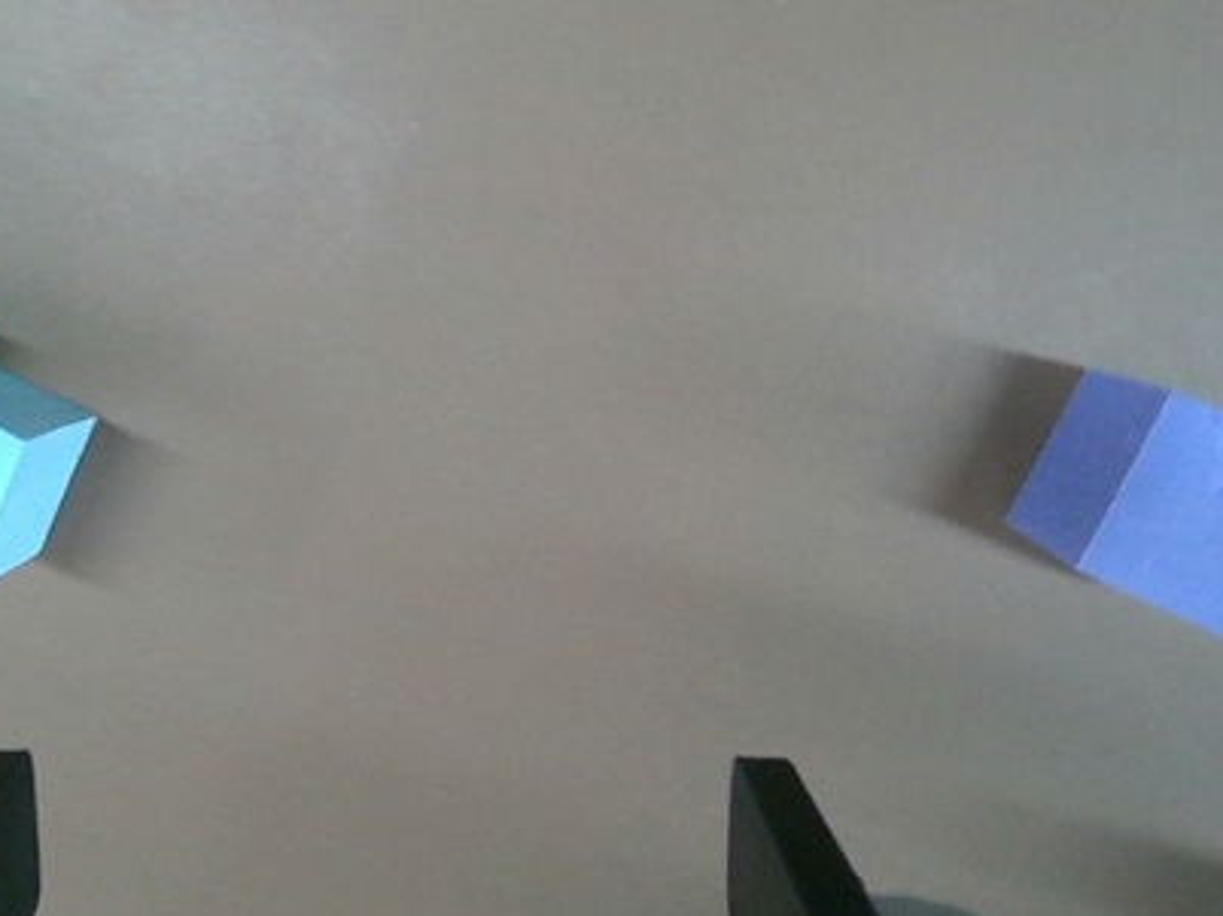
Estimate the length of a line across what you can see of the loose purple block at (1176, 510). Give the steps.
True size ≈ 6.0 cm
Opposite edges: (1137, 597), (1221, 411)
Size in the image = sqrt((1221 - 1137)^2 + (597 - 411)^2) = 204 px
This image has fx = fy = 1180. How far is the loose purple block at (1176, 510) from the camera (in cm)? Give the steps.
Depth = focal length * true size / size in the image = 1180 * 6.0 / 204 = 34.7 cm
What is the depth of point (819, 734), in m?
0.426
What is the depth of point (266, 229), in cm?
42.4
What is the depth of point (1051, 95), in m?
0.394
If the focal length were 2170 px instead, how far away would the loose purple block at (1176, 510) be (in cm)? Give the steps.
Depth = focal length * true size / size in the image = 2170 * 6.0 / 204 = 63.8 cm
